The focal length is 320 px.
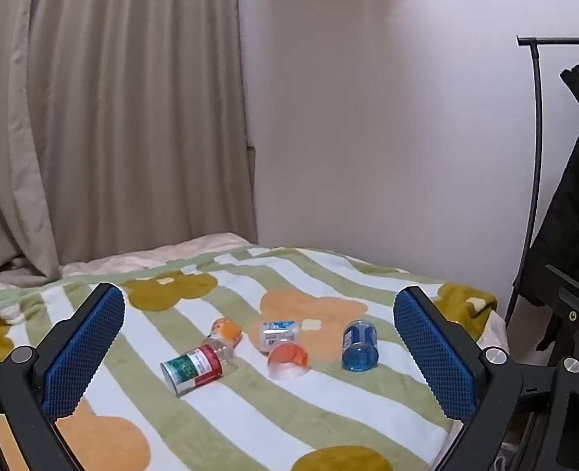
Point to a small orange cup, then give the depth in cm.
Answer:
(228,330), 59.7 cm

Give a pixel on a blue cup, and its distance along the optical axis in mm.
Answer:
(359,345), 513 mm

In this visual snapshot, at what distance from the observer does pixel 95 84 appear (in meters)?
0.926

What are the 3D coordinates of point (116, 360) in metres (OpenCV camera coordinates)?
(-0.324, 0.251, 0.522)

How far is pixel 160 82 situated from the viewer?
3.590ft

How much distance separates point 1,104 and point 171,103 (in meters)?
0.688

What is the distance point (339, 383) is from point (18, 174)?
94.3cm

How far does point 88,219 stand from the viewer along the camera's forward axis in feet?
3.331

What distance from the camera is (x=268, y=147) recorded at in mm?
1321

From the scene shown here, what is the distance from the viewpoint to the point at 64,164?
35.60 inches

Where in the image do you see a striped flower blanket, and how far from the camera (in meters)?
(210,428), 0.390 meters

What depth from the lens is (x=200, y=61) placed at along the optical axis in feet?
3.892

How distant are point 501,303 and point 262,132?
112.9cm

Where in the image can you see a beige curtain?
(27, 84)

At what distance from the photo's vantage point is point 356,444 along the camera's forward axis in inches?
14.36

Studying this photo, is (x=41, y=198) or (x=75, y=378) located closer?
(x=75, y=378)

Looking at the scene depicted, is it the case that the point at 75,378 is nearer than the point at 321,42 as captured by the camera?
Yes

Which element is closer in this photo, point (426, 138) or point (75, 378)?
point (75, 378)

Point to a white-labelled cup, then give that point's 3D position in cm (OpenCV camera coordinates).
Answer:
(280, 331), at (-1.4, 18.0, 58.0)

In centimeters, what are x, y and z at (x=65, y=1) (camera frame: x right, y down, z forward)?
(-80.8, -83.1, 71.5)

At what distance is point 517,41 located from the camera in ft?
1.960

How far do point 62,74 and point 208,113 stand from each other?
2.079 ft
